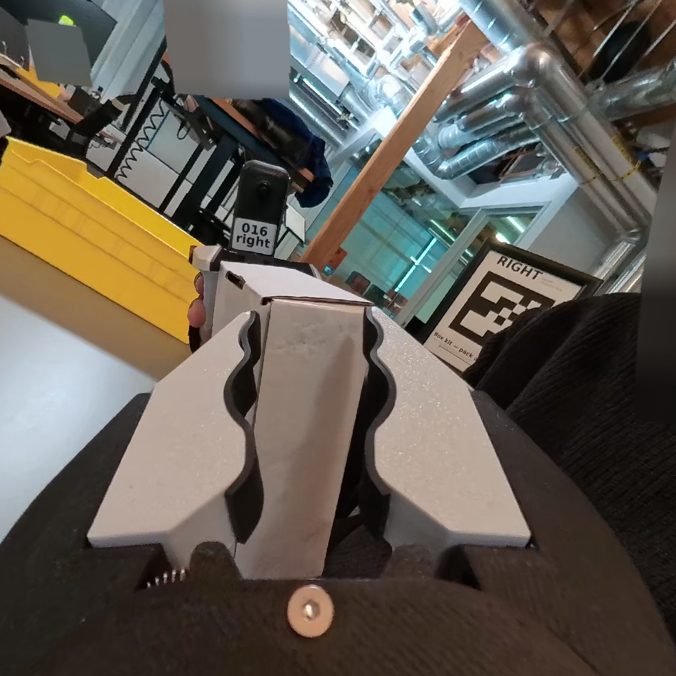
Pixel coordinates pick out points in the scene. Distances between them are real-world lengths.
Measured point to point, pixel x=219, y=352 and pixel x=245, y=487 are four centimetres apart.
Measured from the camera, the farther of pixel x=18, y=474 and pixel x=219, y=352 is pixel x=18, y=474.
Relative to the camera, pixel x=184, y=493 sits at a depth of seven centimetres.
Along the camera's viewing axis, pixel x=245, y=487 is seven centimetres out.
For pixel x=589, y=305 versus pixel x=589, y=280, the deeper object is pixel x=589, y=280.
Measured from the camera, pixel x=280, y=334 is fifteen centimetres away.
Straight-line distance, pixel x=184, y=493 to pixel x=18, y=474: twenty-one centimetres.
